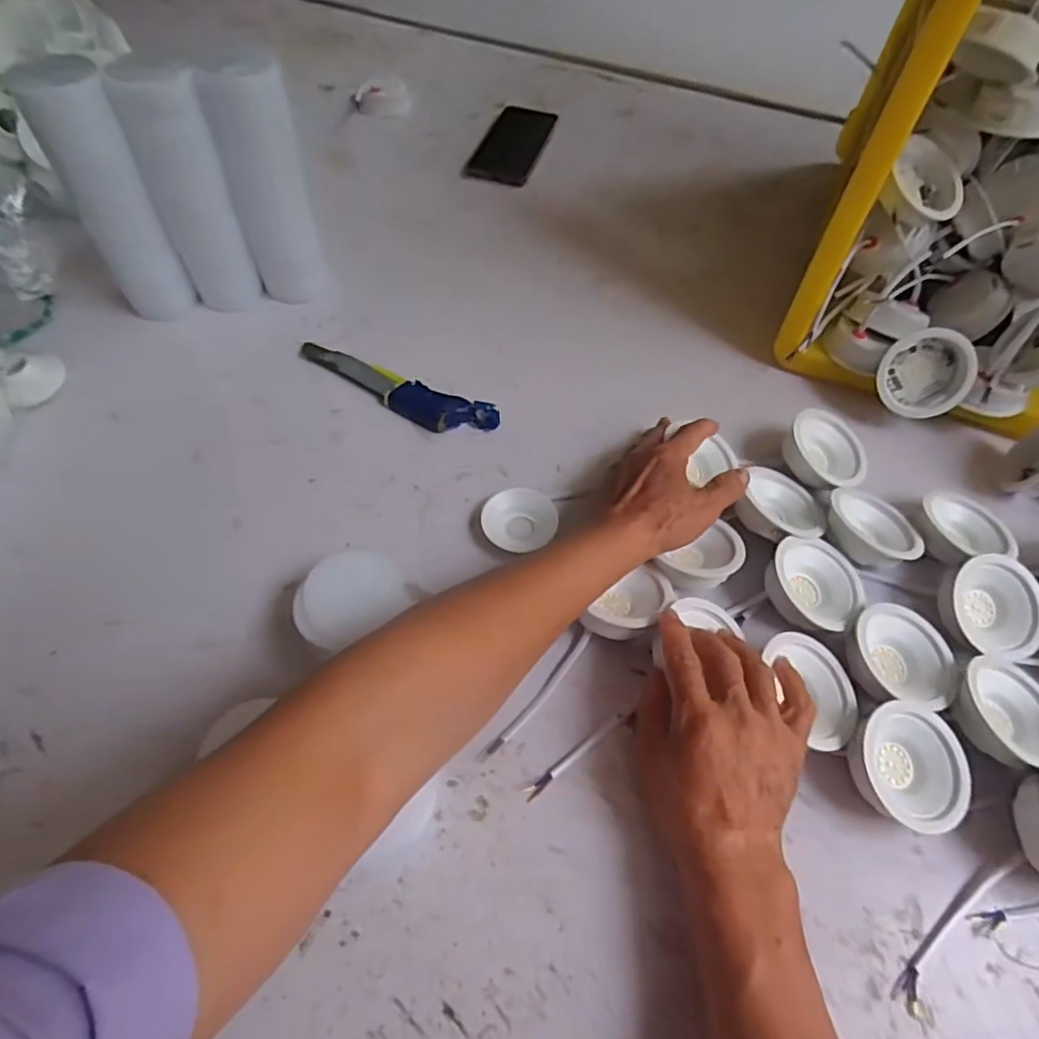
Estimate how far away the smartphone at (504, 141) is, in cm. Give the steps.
Opposite edges: (463, 175), (557, 116)
Actual size parallel to the image plane: about 14.1 cm
Apparent size = sqrt((557 - 463)^2 + (175 - 116)^2) = 111 px
Focal length: about 620 px
Distance = focal length * actual size / apparent size = 620 * 14.1 / 111 = 78.8 cm
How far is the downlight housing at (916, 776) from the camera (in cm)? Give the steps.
Opposite edges: (908, 702), (909, 829)
Actual size parallel to the image plane: about 7.7 cm
Apparent size = sqrt((909 - 908)^2 + (829 - 702)^2) = 127 px
Distance = focal length * actual size / apparent size = 620 * 7.7 / 127 = 37.6 cm
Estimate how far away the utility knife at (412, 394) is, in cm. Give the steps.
Opposite edges: (300, 354), (500, 423)
Actual size parallel to the image plane: about 18.6 cm
Apparent size = sqrt((500 - 300)^2 + (423 - 354)^2) = 212 px
Distance = focal length * actual size / apparent size = 620 * 18.6 / 212 = 54.4 cm
